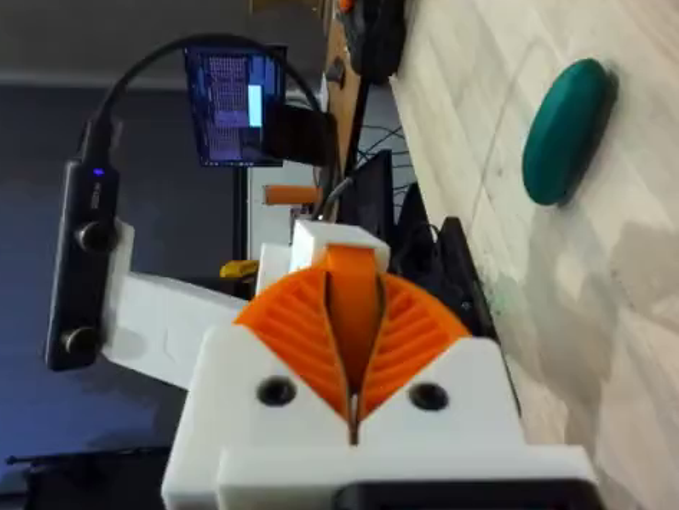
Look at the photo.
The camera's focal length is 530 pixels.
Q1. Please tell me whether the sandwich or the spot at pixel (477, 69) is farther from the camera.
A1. Not in frame.

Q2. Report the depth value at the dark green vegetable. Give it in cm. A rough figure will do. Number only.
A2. 30

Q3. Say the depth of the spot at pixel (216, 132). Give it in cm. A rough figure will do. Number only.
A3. 176

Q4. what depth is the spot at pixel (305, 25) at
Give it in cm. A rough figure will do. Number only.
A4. 196

